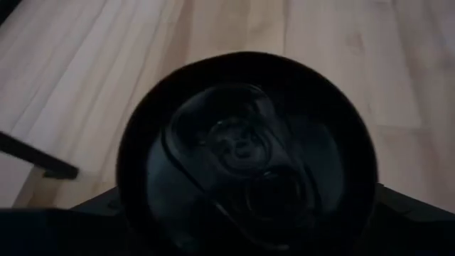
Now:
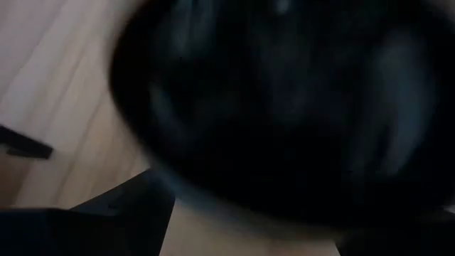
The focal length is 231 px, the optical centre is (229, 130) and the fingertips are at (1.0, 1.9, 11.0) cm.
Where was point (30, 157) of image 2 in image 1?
[60, 178]
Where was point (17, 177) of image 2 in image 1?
[49, 197]
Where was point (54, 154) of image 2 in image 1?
[80, 174]
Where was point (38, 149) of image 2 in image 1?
[65, 169]
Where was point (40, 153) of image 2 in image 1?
[66, 173]
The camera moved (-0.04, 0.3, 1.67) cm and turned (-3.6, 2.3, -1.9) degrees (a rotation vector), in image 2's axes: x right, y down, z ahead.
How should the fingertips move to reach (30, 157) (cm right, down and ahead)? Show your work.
In image 1: (60, 178)
Lens distortion: small
Corrected for the turn = (60, 178) rotated by (3.6, -2.3, 1.9) degrees = (46, 158)
Parallax in x = 46 - 30 = 16 px
Pixels from centre = 46 - 229 = -183 px
Depth = (focal length * move right - pixels from centre * move ahead) / parallax = (231 * (-0.04) - (-183) * 1.67) / 16 = (-9.24 - (-305.61)) / 16 = 296.37 / 16 = 18.5 cm
Right of the camera ~ -16.1 cm
Down from the camera ~ 2.2 cm
From the fingertips = (right, down, depth) - fingertips = (-16.1, 2.2, 18.5) - (1.0, 1.9, 11.0) = (-17.1, 0.3, 7.5) cm
Would the fingertips close on that exact spot? no
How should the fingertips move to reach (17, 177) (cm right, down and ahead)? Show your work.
In image 1: (49, 197)
Lens distortion: small
Corrected for the turn = (49, 197) rotated by (3.6, -2.3, 1.9) degrees = (35, 177)
Parallax in x = 35 - 17 = 18 px
Pixels from centre = 35 - 229 = -194 px
Depth = (focal length * move right - pixels from centre * move ahead) / parallax = (231 * (-0.04) - (-194) * 1.67) / 18 = (-9.24 - (-323.98)) / 18 = 314.74 / 18 = 17.5 cm
Right of the camera = (x - centre x) * depth / focal length = (17 - 229) * 17.5 / 231 = -16.1 cm
Down from the camera = (y - centre y) * depth / focal length = (177 - 130) * 17.5 / 231 = 3.6 cm
From the fingertips = (right, down, depth) - fingertips = (-16.1, 3.6, 17.5) - (1.0, 1.9, 11.0) = (-17.1, 1.7, 6.5) cm
Would the fingertips close on that exact spot? no
